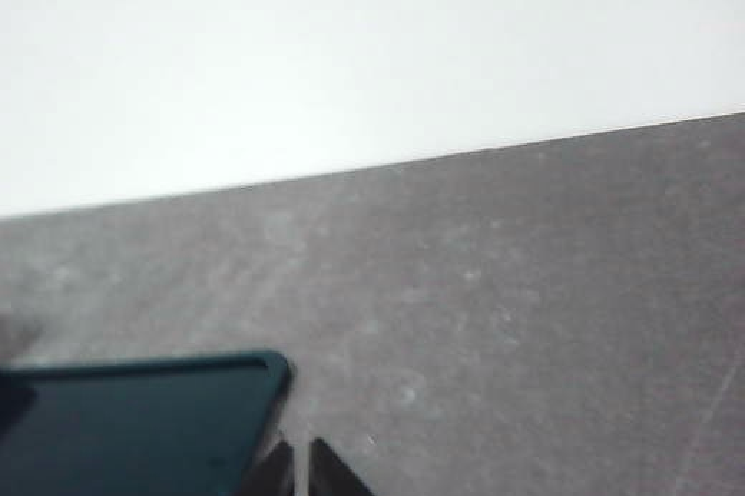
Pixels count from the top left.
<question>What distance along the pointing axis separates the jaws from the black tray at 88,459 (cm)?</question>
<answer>20.8</answer>
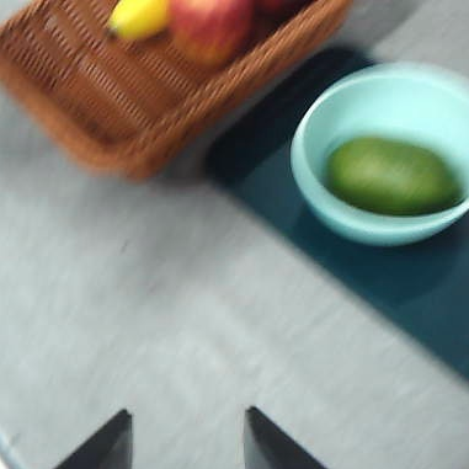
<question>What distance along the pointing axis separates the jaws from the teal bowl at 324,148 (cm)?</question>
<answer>29.2</answer>
